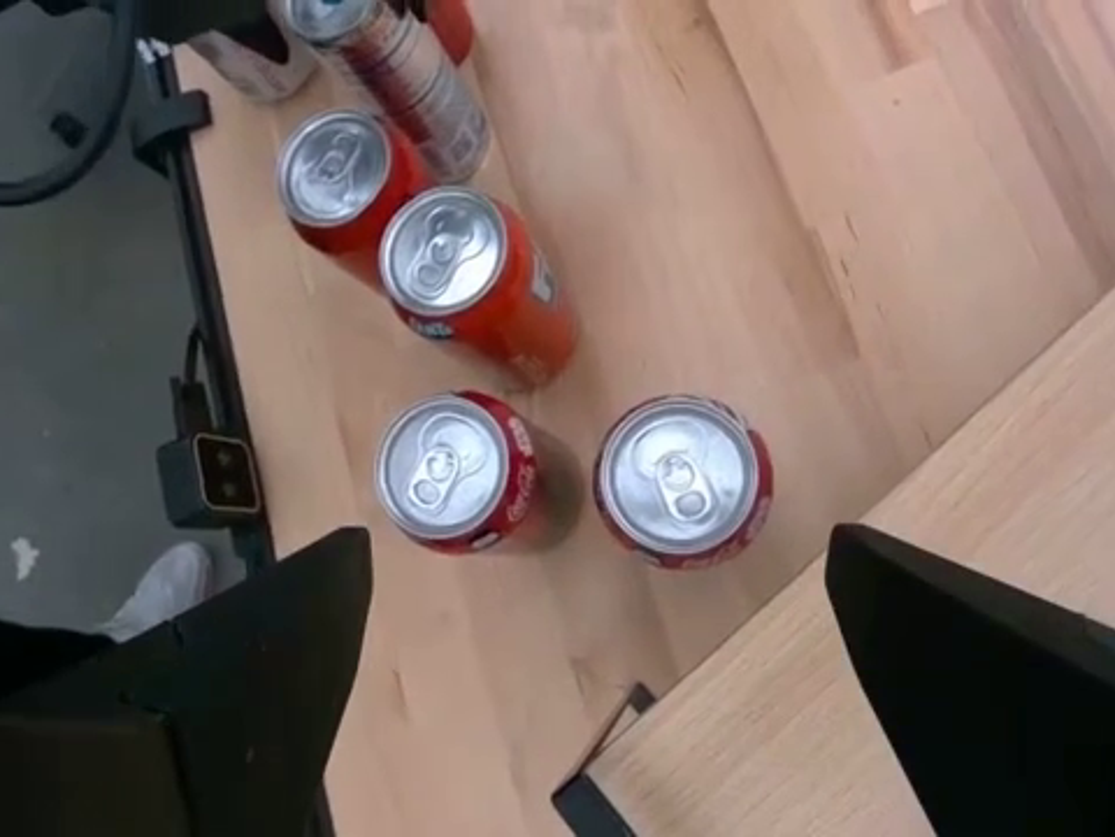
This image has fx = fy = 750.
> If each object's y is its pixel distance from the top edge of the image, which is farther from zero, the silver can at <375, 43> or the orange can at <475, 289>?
The orange can
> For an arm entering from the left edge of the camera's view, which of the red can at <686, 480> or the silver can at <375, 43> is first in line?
The silver can
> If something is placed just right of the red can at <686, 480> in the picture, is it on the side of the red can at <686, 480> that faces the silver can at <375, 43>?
No
